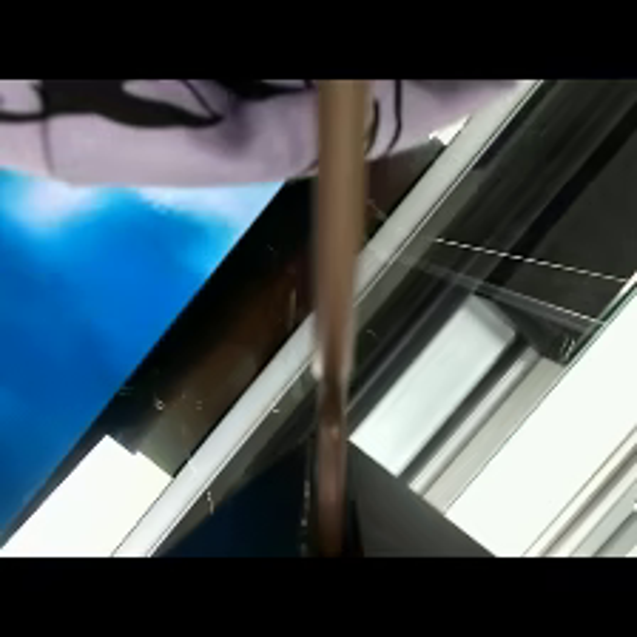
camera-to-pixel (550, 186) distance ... 25.1 cm
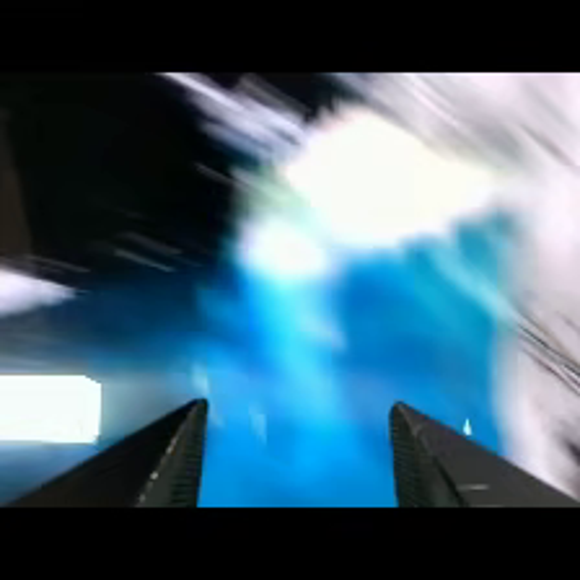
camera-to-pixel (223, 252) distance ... 37.1 cm
